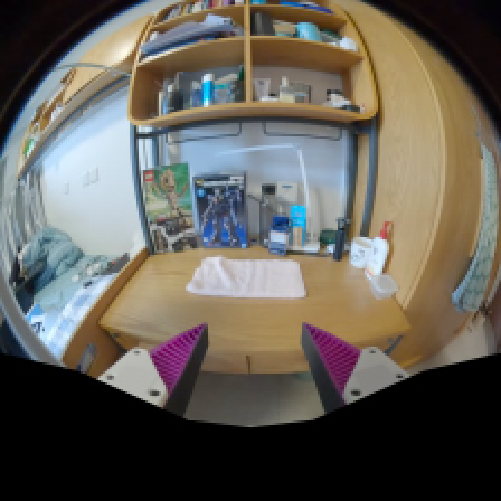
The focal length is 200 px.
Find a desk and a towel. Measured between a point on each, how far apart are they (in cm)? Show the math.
Desk: at (168, 314), depth ~ 48.5 cm
Towel: at (247, 278), depth ~ 60.9 cm
Difference in the image plane ~ 23.1 cm
Depth difference = 60.9 - 48.5 = 12.4 cm
Straight-line distance = sqrt(difference in the image plane**2 + depth difference**2) = sqrt(23.1**2 + 12.4**2) = 26.2 cm
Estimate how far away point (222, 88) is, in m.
0.468
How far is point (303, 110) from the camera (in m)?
0.485
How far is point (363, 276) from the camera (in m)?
0.600
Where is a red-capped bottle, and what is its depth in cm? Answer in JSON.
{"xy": [385, 233], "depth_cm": 50.6}
